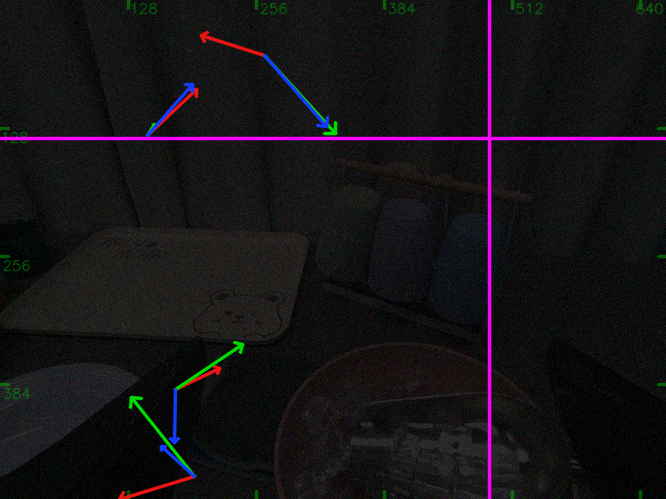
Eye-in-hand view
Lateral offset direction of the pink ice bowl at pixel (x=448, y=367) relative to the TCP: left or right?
right
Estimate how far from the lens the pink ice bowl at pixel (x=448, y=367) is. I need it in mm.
~361 mm
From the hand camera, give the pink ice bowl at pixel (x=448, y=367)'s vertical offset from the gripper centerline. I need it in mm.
196 mm down
